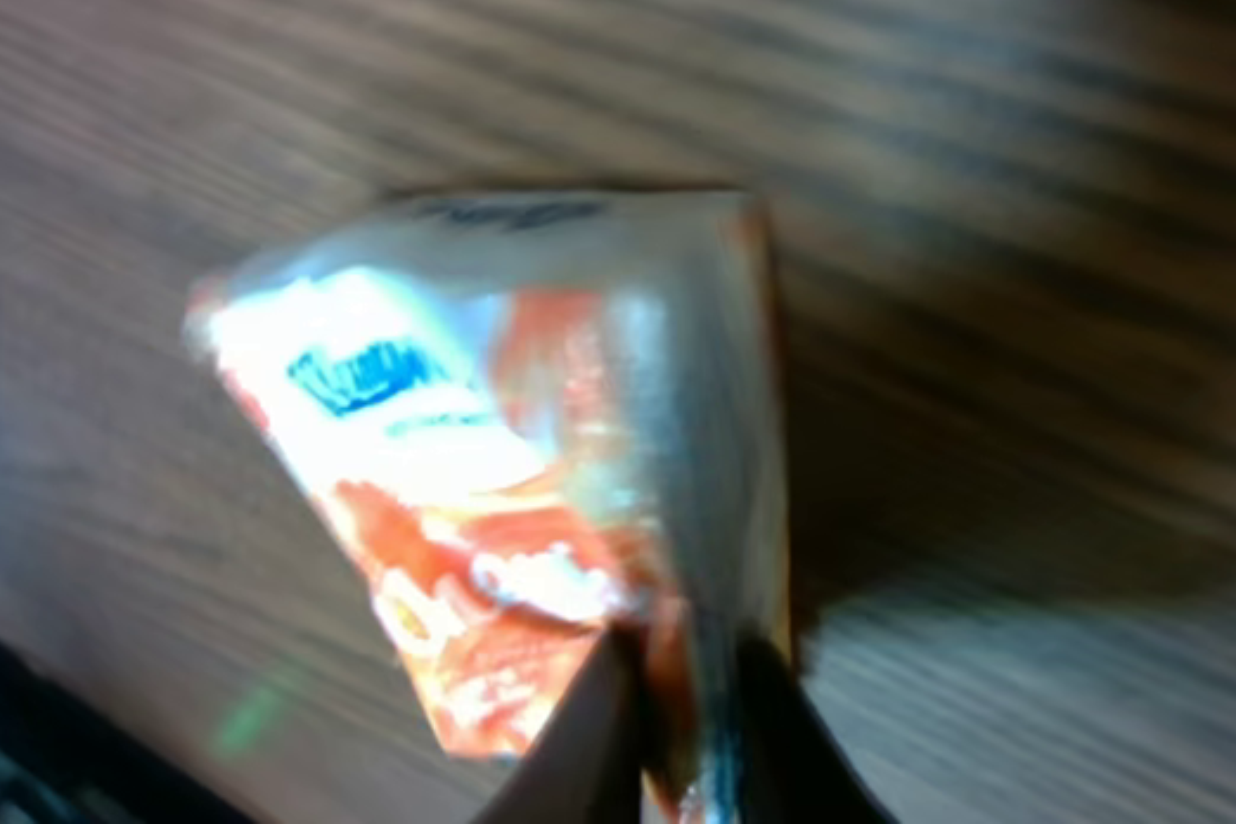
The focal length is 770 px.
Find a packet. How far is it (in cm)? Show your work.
Pixel: (434, 342)
Endpoints: (436, 197), (625, 621)
Size in the image = sqrt((625 - 436)**2 + (621 - 197)**2) = 464 px
True size ~ 5.2 cm
Distance from the camera = focal length * true size / size in the image = 770 * 5.2 / 464 = 8.6 cm
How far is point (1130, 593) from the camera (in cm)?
7.6
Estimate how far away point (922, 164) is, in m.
0.064
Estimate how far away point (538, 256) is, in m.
0.076
